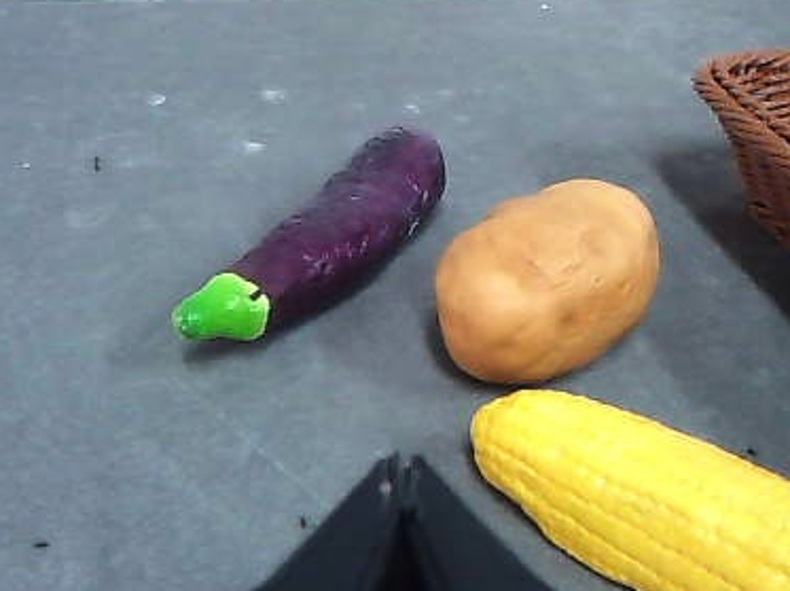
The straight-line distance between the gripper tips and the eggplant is 23.6 cm.
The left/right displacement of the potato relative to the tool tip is 4.7 cm right.
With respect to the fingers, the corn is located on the right.
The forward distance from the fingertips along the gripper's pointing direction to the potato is 17.8 cm.
